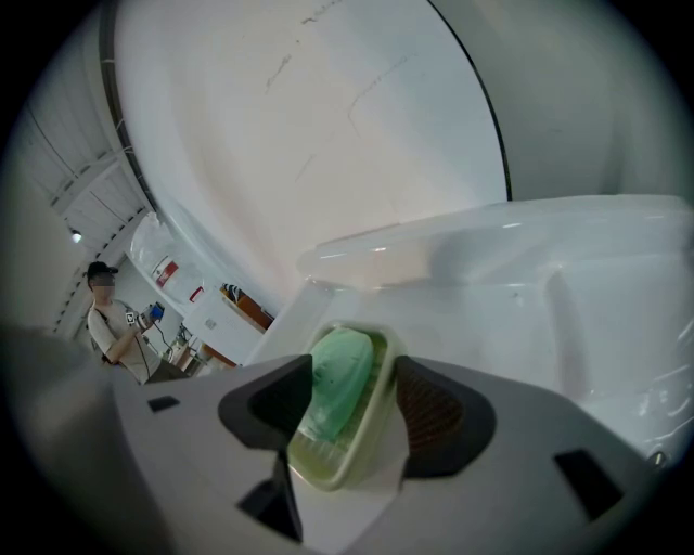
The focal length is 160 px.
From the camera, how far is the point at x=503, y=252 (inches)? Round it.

4 inches

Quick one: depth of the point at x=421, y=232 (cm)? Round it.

14 centimetres

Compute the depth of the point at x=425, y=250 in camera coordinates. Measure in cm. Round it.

13 centimetres

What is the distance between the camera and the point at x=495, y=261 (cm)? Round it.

10 centimetres

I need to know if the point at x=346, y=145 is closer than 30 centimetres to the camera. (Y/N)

Y

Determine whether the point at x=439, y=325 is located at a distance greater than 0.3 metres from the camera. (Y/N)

N

